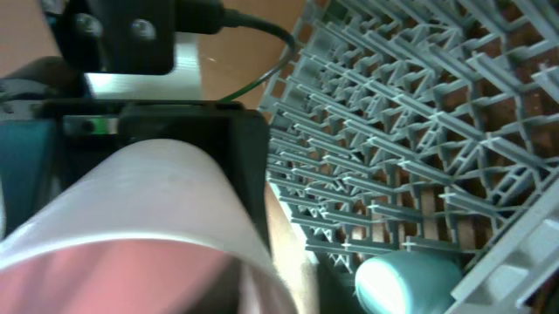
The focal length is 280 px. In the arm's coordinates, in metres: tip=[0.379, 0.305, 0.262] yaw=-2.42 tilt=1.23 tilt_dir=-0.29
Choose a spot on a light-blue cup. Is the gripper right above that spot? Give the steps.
Light-blue cup: pixel (406, 280)
Going straight down, the gripper lands at: (535, 287)
Error right in the image: about -0.066 m
Error up in the image: about 0.006 m
Image right, in the arm's axes = (cos(yaw), sin(yaw)) = (cos(-2.42), sin(-2.42)) = (-0.751, -0.661)
Image up, in the arm's axes = (-sin(yaw), cos(yaw)) = (0.661, -0.751)
Move = error right * image right + error up * image up = -0.066 * (-0.751, -0.661) + 0.006 * (0.661, -0.751) = (0.054, 0.039) m
Goal = tip + move = (0.379, 0.305) + (0.054, 0.039) = (0.433, 0.344) m
Distance to move = sqrt(0.054^2 + 0.039^2) = 0.067 m
Lined up (within 0.02 m)? 0.067 >= 0.02, so no
